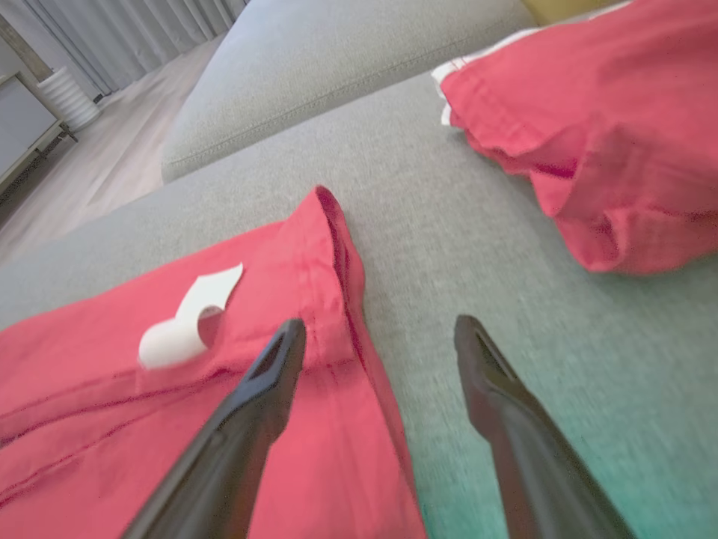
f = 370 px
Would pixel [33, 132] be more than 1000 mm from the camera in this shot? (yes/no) Yes.
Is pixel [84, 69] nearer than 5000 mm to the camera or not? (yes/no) Yes.
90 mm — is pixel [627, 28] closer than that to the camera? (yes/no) No.
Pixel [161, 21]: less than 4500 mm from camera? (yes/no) Yes.
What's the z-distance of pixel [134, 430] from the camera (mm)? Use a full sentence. From the viewpoint of this photo, pixel [134, 430] is 147 mm away.
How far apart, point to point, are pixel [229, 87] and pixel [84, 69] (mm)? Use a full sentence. Taking depth into account, pixel [229, 87] and pixel [84, 69] are 3688 mm apart.
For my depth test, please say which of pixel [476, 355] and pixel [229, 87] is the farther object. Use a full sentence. Ranking pixel [476, 355] and pixel [229, 87] by depth, the farther comes out as pixel [229, 87].
